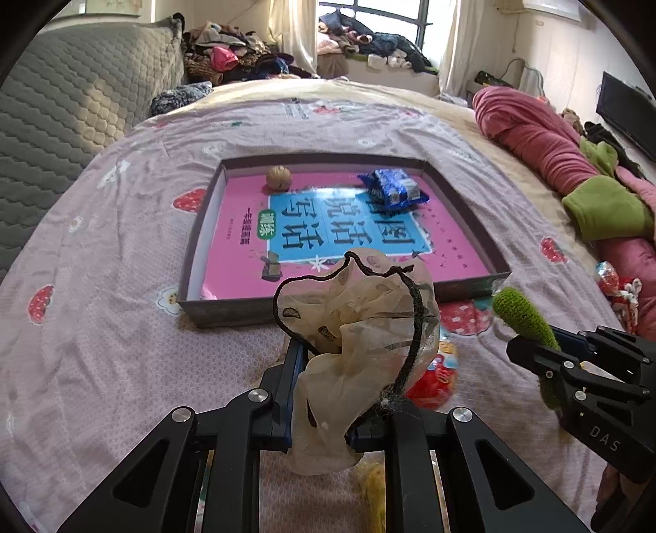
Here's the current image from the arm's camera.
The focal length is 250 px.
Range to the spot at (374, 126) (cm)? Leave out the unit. 47.0
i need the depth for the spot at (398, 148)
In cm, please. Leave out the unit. 40.1
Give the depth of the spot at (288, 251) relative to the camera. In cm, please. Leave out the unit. 23.8
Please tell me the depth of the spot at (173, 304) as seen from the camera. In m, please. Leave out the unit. 0.194
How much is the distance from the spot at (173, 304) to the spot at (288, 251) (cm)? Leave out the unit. 11.8
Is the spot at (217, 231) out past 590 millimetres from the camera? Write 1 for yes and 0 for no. 0
